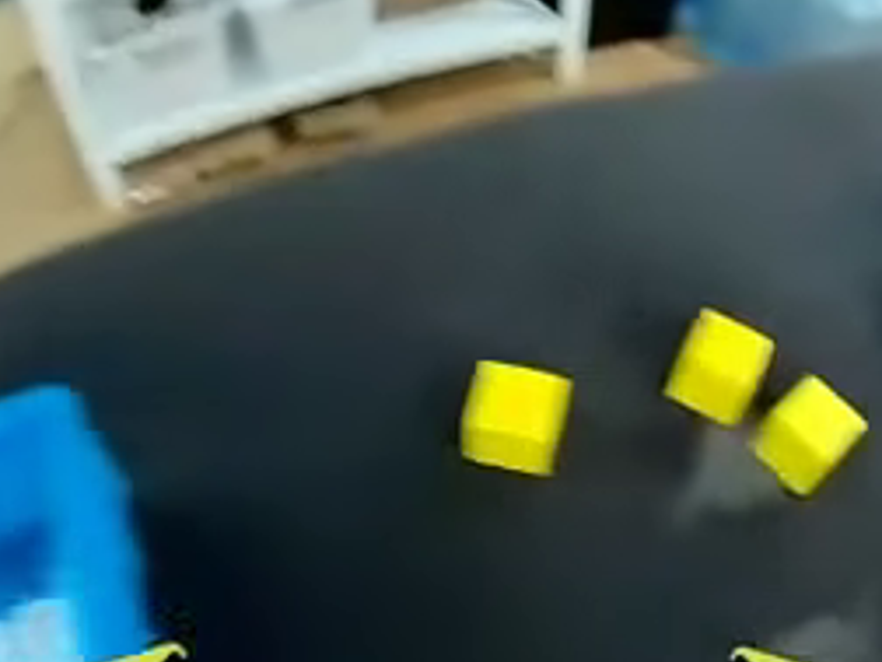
The yellow cube at <516, 408> is at a depth of 11 inches.
